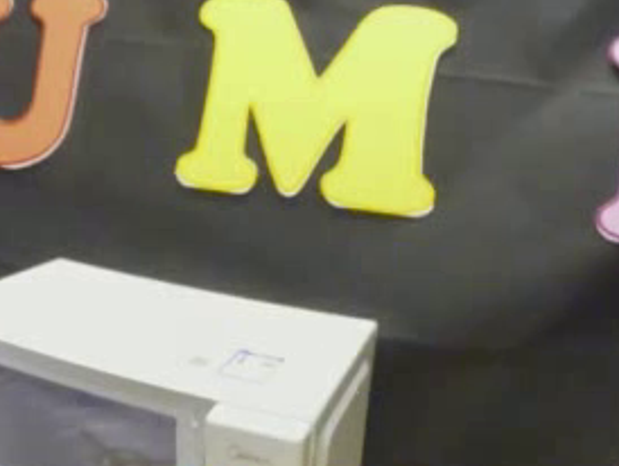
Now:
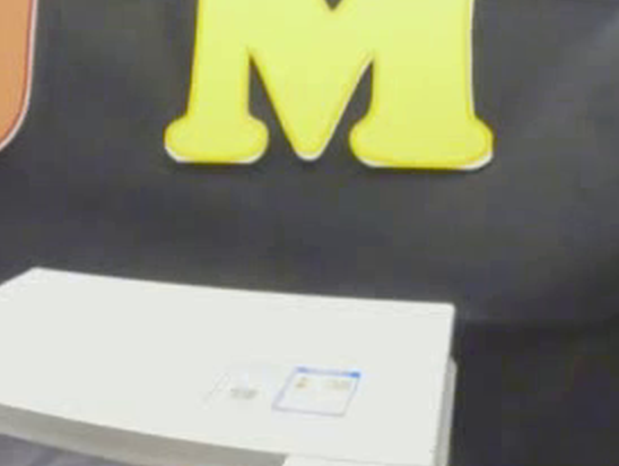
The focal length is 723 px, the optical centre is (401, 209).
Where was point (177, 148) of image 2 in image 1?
[184, 175]
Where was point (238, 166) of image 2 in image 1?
[231, 195]
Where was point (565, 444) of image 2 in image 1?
[468, 451]
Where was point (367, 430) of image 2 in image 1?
[279, 393]
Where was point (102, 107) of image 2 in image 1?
[129, 135]
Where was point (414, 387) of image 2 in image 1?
[320, 372]
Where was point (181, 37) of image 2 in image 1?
[197, 86]
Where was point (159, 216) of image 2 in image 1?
[165, 227]
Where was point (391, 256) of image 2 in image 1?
[346, 280]
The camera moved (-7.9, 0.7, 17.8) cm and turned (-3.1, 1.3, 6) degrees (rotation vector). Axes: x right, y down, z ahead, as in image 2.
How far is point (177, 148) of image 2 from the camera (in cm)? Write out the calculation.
In image 1: (184, 175)
Lens distortion: too large to triangulate
Depth ≈ 77.0 cm
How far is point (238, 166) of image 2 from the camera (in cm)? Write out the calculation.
In image 1: (231, 195)
Lens distortion: too large to triangulate
Depth ≈ 77.3 cm
